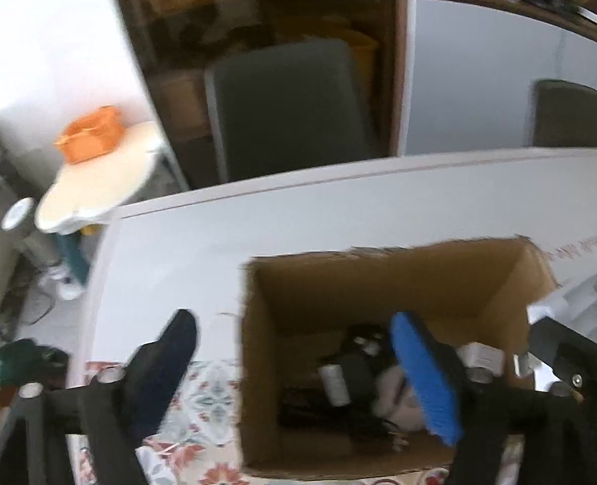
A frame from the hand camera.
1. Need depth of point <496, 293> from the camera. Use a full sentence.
The camera sees point <496, 293> at a depth of 262mm.
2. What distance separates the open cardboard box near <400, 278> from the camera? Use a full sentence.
The distance between the lens and the open cardboard box near <400, 278> is 235mm.
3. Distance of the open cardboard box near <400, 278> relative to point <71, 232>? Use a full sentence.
Taking depth into account, point <71, 232> and the open cardboard box near <400, 278> are 1219mm apart.
